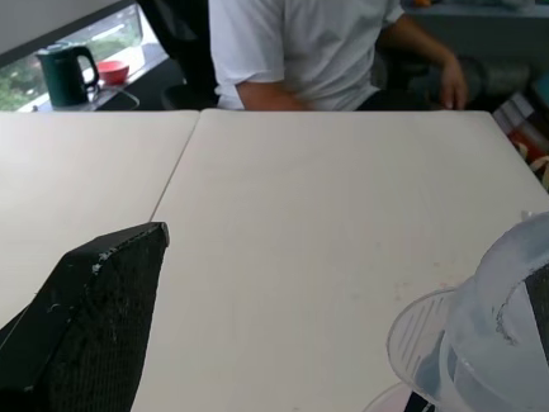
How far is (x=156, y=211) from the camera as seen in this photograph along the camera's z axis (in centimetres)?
46.2

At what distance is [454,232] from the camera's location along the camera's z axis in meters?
0.42

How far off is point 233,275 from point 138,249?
298 millimetres

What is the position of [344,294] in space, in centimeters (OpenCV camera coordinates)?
(5.1, 6.5, 36.4)

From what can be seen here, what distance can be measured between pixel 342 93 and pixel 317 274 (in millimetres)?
692

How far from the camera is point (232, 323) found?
0.34 m

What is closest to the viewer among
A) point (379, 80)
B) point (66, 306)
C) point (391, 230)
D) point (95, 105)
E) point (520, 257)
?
point (66, 306)

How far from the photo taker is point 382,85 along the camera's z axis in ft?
3.84

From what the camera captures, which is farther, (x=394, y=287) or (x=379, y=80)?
(x=379, y=80)

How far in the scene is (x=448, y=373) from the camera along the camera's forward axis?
107 millimetres

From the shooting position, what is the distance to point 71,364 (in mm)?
64

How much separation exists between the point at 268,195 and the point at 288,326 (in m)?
0.17

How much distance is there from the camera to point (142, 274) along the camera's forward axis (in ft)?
0.29

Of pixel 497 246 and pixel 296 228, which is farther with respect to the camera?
pixel 296 228

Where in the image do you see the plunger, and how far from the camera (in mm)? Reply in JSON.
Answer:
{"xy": [493, 316], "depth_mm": 105}

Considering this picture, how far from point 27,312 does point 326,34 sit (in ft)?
3.06

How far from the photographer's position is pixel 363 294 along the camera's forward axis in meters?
0.36

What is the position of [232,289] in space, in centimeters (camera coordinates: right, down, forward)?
(-3.0, 6.2, 36.9)
